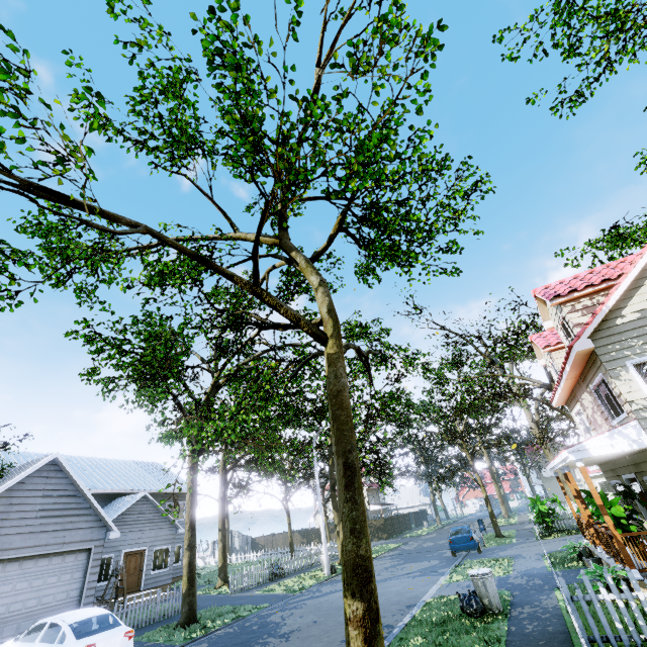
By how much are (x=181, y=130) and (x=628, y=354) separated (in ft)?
46.4

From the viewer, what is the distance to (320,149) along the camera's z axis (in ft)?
18.9

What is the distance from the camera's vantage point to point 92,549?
1425 centimetres

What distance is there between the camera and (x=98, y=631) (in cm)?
902

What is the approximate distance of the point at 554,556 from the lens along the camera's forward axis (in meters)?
14.0

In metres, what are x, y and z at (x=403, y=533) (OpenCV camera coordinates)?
(10.91, 28.47, 43.91)

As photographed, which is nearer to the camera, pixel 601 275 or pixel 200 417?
pixel 601 275

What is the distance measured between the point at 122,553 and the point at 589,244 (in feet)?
108

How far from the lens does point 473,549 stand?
19.6m

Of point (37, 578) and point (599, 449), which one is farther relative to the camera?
point (37, 578)

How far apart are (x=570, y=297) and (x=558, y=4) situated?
911 cm

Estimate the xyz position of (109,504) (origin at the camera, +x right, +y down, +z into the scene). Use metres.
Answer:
(-14.65, 12.44, 22.17)

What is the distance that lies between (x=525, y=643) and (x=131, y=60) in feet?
51.3

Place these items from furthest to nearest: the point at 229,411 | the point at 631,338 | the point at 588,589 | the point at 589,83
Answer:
the point at 589,83 → the point at 631,338 → the point at 229,411 → the point at 588,589

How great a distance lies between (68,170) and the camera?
16.4ft

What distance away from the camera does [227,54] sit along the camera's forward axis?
491 centimetres

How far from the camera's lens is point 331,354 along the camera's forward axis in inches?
270

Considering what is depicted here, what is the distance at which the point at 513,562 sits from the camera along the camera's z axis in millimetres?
14828

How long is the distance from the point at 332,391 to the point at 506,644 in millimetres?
6603

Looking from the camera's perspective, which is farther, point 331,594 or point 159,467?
point 159,467

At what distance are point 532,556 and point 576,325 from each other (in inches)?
472

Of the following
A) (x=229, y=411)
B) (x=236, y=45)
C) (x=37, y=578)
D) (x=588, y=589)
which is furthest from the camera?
(x=37, y=578)

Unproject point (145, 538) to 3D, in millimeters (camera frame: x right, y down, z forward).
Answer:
(-11617, 13987, 21062)
